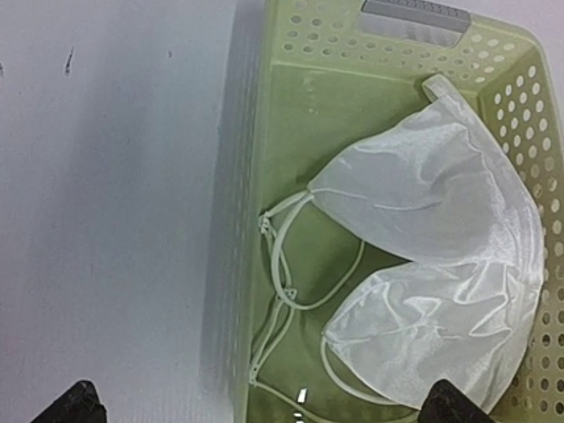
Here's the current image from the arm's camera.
Question: What is the distance between the basket seen at x=293, y=135 and the point at x=229, y=37, measured point to point?
Answer: 98 mm

Question: Estimate how far from the lens the basket seen at x=293, y=135 is.
Answer: 321 mm

Question: How much distance separates the camera from the point at x=546, y=340?
Answer: 260 mm

